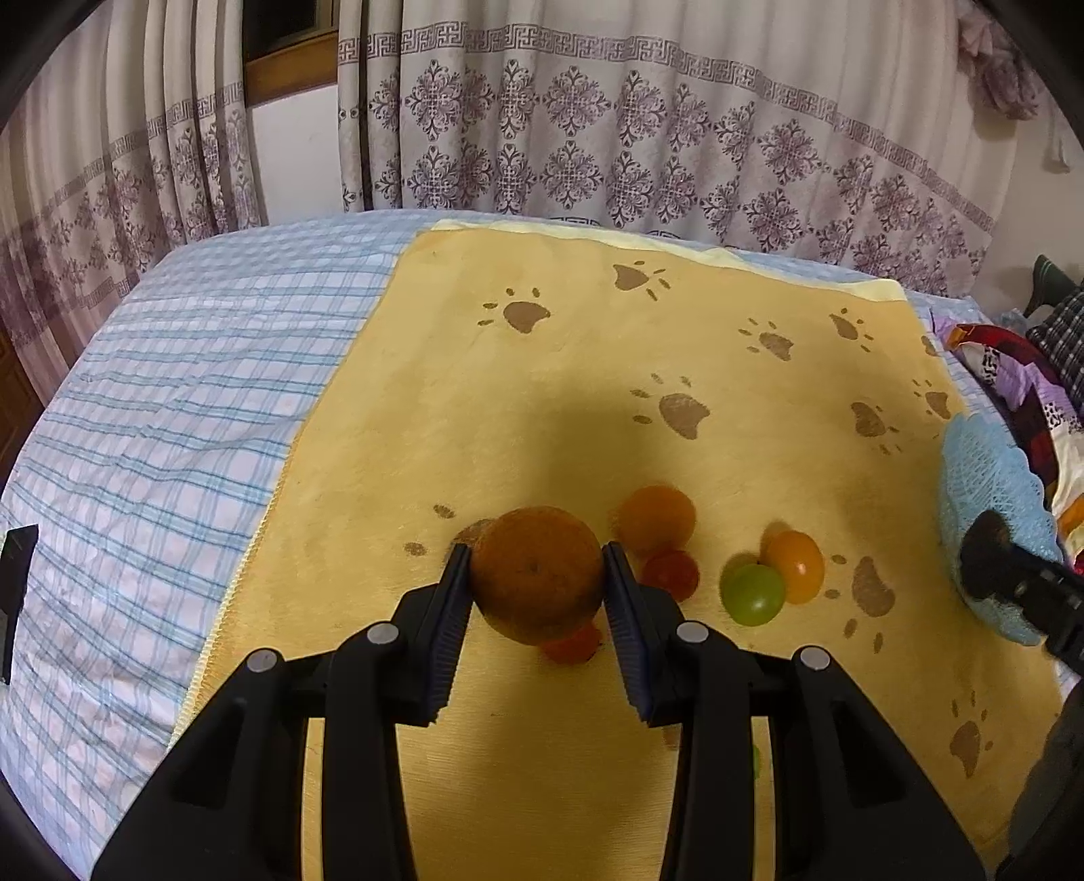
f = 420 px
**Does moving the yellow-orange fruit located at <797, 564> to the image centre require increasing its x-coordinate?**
No.

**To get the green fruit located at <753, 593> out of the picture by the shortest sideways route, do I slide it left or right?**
Right.

